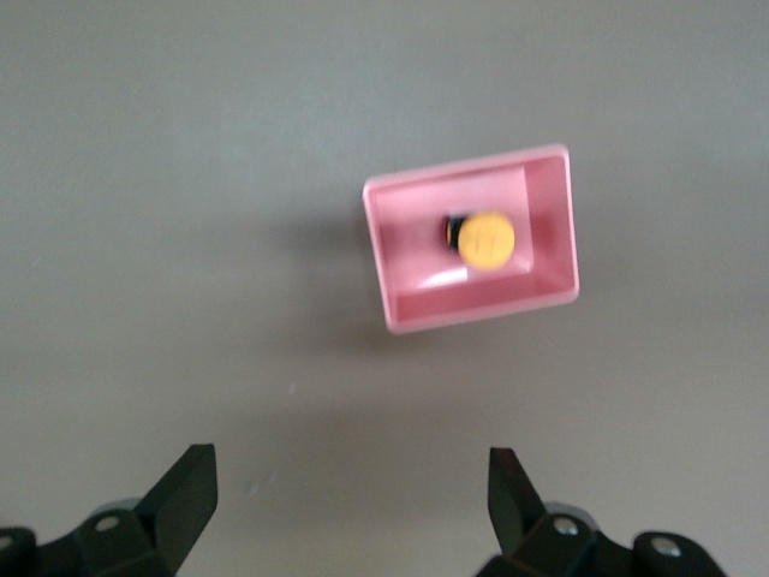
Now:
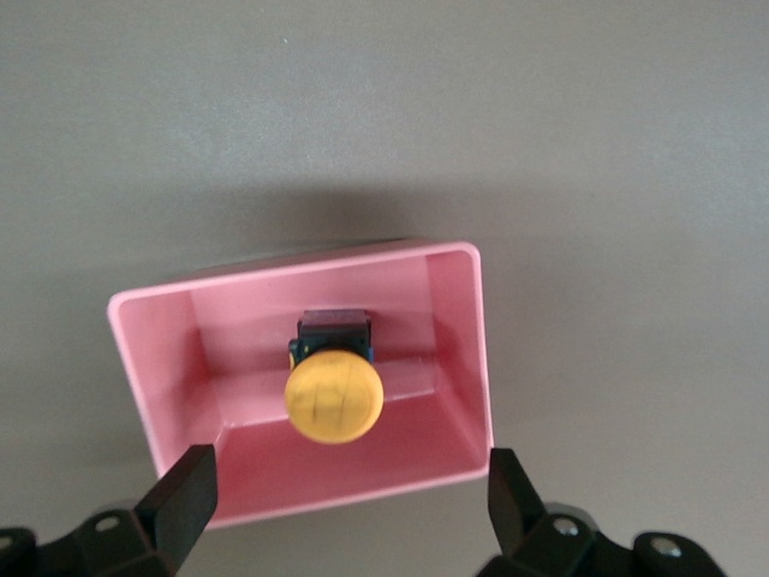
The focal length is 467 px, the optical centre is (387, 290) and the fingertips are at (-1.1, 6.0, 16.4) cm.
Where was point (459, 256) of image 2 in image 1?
[554, 161]
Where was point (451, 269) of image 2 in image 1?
[546, 173]
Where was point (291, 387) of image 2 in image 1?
[462, 233]
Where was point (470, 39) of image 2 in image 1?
[552, 29]
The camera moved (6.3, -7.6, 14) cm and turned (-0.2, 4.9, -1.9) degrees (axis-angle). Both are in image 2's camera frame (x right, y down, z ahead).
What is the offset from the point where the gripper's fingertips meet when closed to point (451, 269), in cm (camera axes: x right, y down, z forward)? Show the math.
In image 1: (546, 173)
Lens distortion: small
Without the rotation = (546, 173) rotated by (0.2, -4.9, 1.9) degrees = (506, 179)
Shift in y = 179 - 269 = -90 px
Pixels from centre = 179 - 290 = -111 px
Depth = (focal length * move down - pixels from centre * move ahead) / shift = (467 * (-7.6) - (-111) * 14) / (-90) = (-3549.2 - (-1554)) / (-90) = -1995.2 / (-90) = 22.2 cm
Right of the camera = (x - centre x) * depth / focal length = (451 - 387) * 22.2 / 467 = 3.0 cm
Down from the camera = (y - centre y) * depth / focal length = (269 - 290) * 22.2 / 467 = -1.0 cm
From the fingertips = (right, down, depth) - fingertips = (3.0, -1.0, 22.2) - (-1.1, 6.0, 16.4) = (4.1, -7.0, 5.8) cm
Between the fingers? no
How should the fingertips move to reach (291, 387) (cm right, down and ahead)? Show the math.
In image 1: (462, 233)
Lens distortion: small
Without the rotation = (462, 233) rotated by (0.2, -4.9, 1.9) degrees = (423, 234)
Shift in y = 234 - 387 = -153 px
Pixels from centre = 234 - 290 = -56 px
Depth = (focal length * move down - pixels from centre * move ahead) / shift = (467 * (-7.6) - (-56) * 14) / (-153) = (-3549.2 - (-784)) / (-153) = -2765.2 / (-153) = 18.1 cm
Right of the camera = (x - centre x) * depth / focal length = (291 - 387) * 18.1 / 467 = -3.7 cm
Down from the camera = (y - centre y) * depth / focal length = (387 - 290) * 18.1 / 467 = 3.8 cm
From the fingertips = (right, down, depth) - fingertips = (-3.7, 3.8, 18.1) - (-1.1, 6.0, 16.4) = (-2.6, -2.2, 1.7) cm
Between the fingers? no
